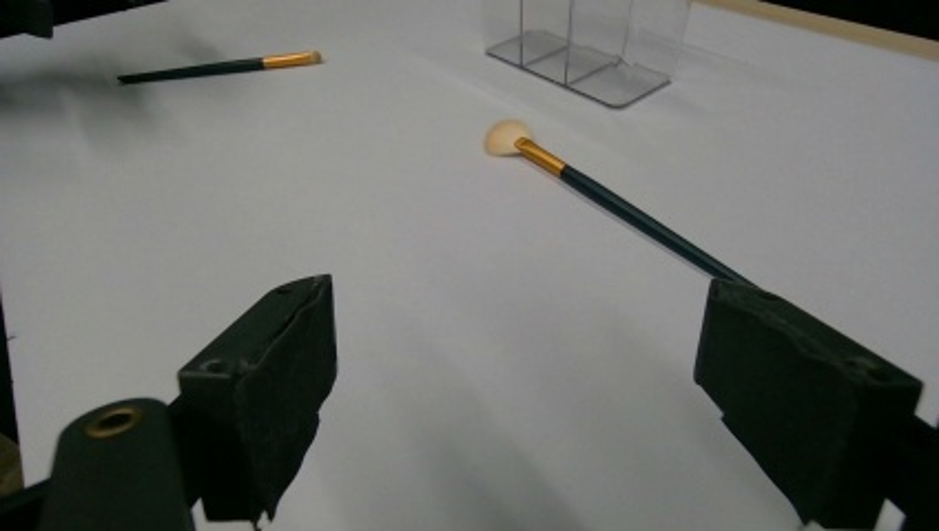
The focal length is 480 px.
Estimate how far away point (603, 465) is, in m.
0.15
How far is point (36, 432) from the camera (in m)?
0.17
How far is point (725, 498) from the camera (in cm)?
13.7
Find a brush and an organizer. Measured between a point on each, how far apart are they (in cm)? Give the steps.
Brush: at (510, 140), depth ≈ 26.1 cm
Organizer: at (599, 45), depth ≈ 27.5 cm
Difference in the image plane ≈ 7.8 cm
Depth difference = 27.5 - 26.1 = 1.4 cm
Straight-line distance = sqrt(difference in the image plane^2 + depth difference^2) = sqrt(7.8^2 + 1.4^2) = 7.9 cm
